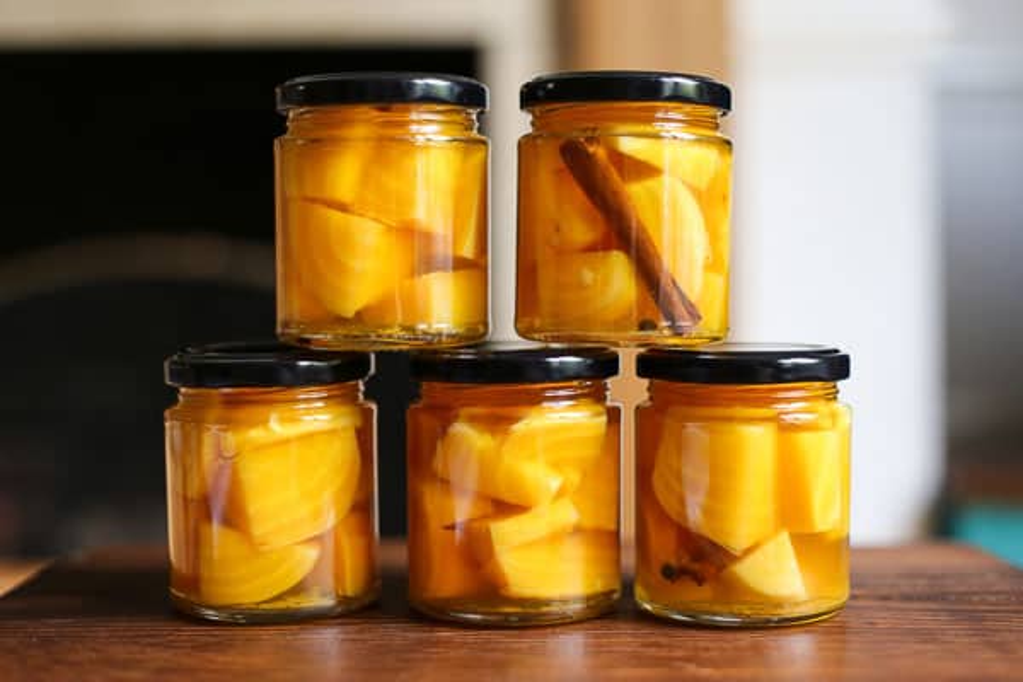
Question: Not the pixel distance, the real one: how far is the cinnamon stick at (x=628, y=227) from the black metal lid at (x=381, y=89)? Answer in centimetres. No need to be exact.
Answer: 9 cm.

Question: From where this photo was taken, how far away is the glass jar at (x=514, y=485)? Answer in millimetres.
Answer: 650 mm.

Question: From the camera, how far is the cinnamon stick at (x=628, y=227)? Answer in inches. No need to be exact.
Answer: 26 in.

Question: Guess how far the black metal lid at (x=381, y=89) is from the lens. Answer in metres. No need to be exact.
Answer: 0.66 m.

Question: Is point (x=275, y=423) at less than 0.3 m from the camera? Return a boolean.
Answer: False

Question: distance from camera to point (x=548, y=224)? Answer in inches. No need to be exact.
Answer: 26 in.

